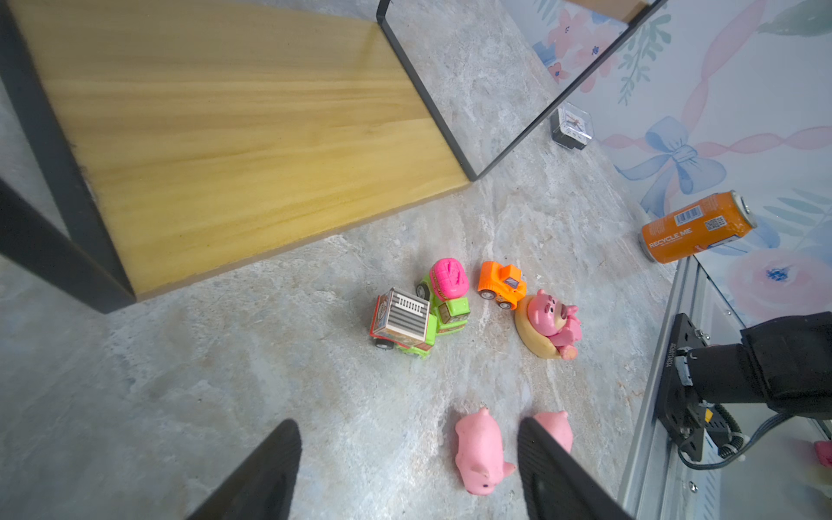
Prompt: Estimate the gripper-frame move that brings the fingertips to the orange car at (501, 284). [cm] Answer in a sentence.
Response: Move the gripper 8.3 centimeters to the right, 4.1 centimeters down and 16.0 centimeters forward.

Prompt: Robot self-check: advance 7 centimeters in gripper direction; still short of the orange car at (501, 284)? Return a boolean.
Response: true

